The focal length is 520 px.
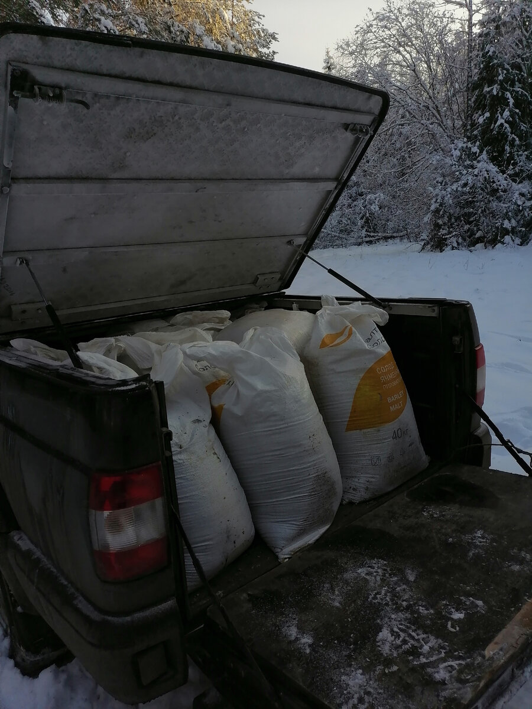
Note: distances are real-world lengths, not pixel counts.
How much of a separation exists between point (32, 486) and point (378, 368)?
1384mm

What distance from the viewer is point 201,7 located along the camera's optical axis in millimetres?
13344

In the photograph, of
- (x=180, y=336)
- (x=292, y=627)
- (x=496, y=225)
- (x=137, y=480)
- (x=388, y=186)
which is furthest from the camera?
(x=388, y=186)

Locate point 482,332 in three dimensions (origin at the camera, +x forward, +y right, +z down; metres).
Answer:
(6.76, 2.80, -0.28)

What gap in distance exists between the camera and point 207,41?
11.7 m

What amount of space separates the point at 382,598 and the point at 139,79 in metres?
1.86

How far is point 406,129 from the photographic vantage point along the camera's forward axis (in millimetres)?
13000

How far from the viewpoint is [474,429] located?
2.48 meters

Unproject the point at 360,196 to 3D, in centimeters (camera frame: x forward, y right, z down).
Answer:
(1628, 295, -495)

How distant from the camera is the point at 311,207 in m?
3.03

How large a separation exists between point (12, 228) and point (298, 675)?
1.86 meters

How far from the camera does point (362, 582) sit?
5.30ft

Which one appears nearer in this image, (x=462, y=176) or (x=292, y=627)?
(x=292, y=627)

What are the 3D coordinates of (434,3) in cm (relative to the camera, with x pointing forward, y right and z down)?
(1238, 400, -834)

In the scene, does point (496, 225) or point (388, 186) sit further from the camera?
point (388, 186)

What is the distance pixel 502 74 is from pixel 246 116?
11.5 m

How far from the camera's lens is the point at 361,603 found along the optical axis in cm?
152

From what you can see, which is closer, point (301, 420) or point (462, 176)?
point (301, 420)

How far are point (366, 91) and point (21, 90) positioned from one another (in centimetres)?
149

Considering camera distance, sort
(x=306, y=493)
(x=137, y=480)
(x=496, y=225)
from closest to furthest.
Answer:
(x=137, y=480), (x=306, y=493), (x=496, y=225)

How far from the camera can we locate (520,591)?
152cm

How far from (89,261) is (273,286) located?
135cm

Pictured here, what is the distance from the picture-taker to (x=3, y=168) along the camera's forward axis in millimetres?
1810
